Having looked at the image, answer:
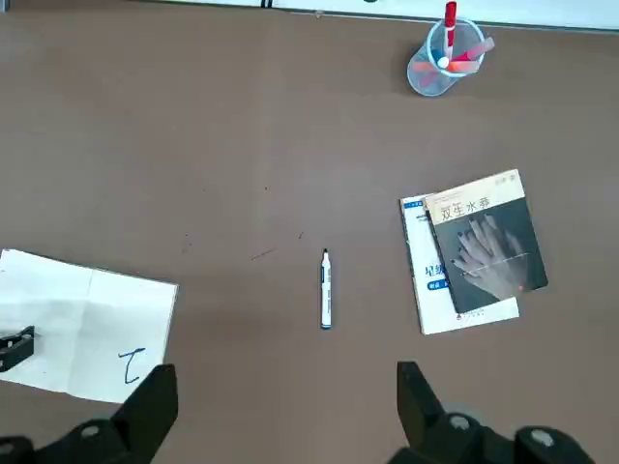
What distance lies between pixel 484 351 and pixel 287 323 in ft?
1.150

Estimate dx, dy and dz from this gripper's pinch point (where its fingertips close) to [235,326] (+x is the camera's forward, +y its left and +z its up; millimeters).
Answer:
(482, 120, -103)

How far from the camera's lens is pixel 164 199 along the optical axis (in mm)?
629

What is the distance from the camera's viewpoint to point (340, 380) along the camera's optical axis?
647 millimetres

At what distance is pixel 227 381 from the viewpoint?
637 mm

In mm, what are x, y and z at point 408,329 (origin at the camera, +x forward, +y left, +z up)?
(652, -171, -167)

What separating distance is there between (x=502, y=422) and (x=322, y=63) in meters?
0.707

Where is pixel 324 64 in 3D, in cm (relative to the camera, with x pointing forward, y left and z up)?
(64.0, -2.4, 29.1)

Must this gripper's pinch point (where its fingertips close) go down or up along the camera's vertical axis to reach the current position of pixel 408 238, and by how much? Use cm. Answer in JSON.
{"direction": "up", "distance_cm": 4.7}

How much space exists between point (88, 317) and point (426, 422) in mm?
653

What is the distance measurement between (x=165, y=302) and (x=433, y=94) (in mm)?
576

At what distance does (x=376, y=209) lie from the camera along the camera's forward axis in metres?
0.647

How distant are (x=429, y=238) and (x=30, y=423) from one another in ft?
2.423

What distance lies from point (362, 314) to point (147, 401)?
1.833 feet

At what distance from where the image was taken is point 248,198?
2.087 feet

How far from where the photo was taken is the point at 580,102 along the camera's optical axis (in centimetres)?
66.3

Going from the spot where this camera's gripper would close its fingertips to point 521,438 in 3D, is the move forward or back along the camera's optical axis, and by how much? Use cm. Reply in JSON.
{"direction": "back", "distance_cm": 6.6}

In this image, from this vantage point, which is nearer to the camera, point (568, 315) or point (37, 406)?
point (37, 406)

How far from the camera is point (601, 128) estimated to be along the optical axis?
2.181 feet

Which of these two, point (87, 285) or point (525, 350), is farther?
point (525, 350)

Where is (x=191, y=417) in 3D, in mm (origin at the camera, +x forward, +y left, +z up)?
(635, 204, -313)

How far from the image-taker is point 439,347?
654mm

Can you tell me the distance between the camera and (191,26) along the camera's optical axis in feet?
2.059

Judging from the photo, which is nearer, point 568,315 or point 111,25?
point 111,25

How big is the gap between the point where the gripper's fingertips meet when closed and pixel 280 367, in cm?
51.9
